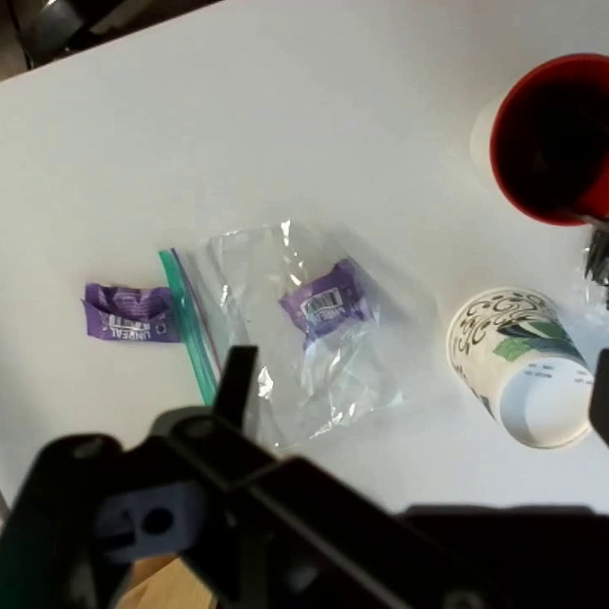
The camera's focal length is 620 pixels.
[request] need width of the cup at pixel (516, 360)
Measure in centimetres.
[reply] 7 cm.
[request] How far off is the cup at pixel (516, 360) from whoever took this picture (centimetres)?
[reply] 37 cm.
